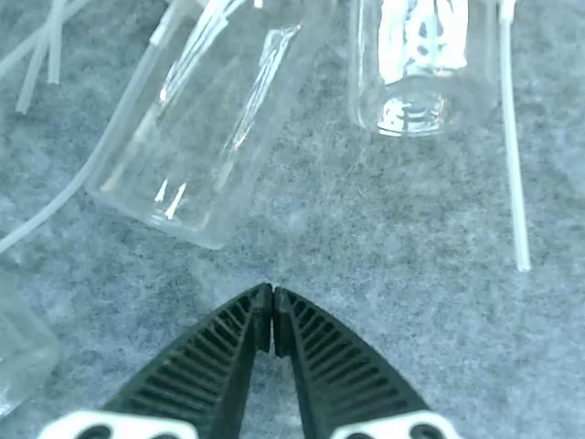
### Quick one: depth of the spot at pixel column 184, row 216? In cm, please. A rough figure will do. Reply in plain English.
It's 14cm away.

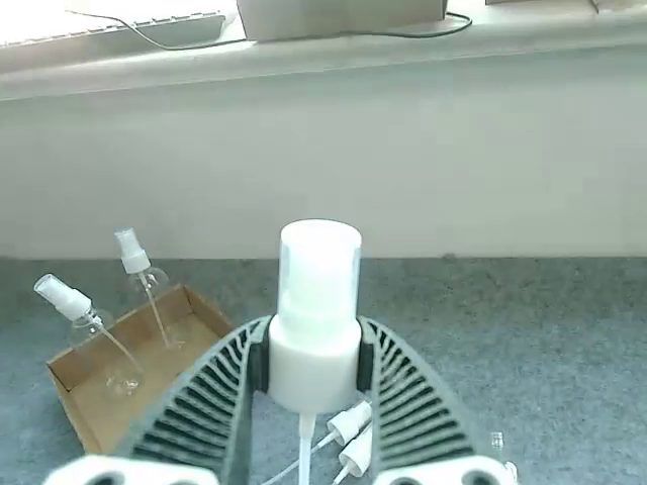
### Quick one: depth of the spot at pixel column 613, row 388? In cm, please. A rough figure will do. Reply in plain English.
It's 39cm away.

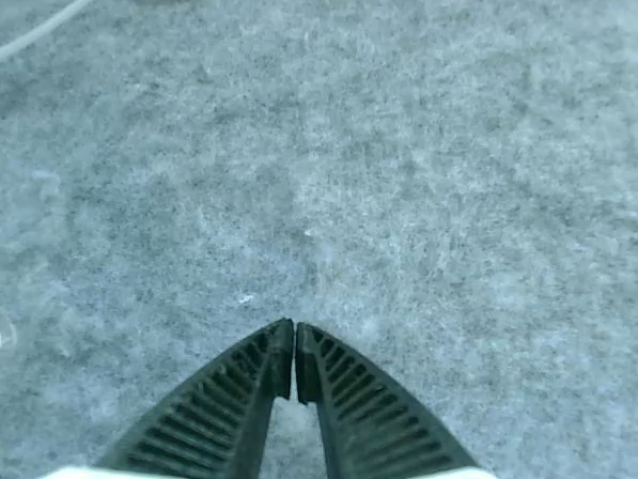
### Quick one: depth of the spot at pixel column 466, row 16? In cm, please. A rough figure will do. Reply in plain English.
It's 18cm away.

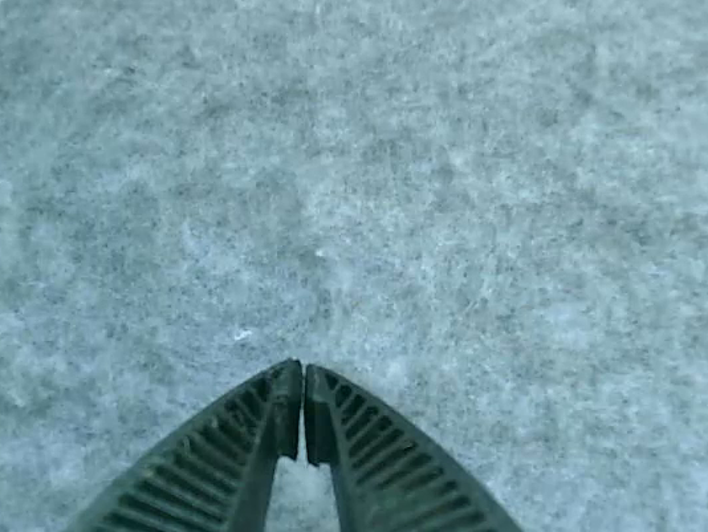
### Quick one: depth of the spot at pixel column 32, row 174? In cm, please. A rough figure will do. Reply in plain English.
It's 17cm away.

